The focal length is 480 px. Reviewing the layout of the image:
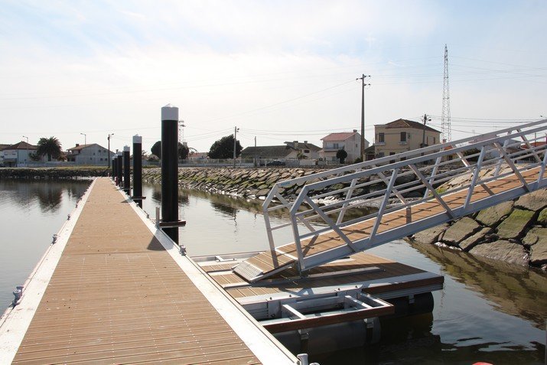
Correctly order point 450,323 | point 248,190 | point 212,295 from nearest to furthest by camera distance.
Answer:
point 212,295 → point 450,323 → point 248,190

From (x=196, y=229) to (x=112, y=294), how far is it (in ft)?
55.4

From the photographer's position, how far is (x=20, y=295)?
6.46m

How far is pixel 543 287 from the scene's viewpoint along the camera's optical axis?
12445mm

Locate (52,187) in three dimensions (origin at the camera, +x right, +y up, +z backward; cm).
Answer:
(-2837, -59, -6097)

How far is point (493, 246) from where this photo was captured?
16047 millimetres

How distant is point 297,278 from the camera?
31.8 ft

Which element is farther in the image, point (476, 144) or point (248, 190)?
point (248, 190)

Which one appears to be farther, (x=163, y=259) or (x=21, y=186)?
(x=21, y=186)

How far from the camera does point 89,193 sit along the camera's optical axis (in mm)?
26953

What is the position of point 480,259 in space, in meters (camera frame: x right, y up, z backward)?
(6.82, -2.52, -15.68)

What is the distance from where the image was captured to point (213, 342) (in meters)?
5.22

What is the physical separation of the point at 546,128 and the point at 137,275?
11066 mm

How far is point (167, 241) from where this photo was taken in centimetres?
1130

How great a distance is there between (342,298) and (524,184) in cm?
601

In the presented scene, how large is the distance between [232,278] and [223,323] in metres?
3.99

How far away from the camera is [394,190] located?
37.5ft

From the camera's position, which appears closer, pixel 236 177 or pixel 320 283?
pixel 320 283

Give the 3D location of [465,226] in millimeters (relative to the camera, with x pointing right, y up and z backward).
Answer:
(7293, -1656, -18047)

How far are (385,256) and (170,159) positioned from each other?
823 cm

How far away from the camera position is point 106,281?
25.0ft

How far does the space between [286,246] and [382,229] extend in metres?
2.22

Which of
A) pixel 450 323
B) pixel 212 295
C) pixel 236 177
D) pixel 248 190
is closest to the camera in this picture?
pixel 212 295
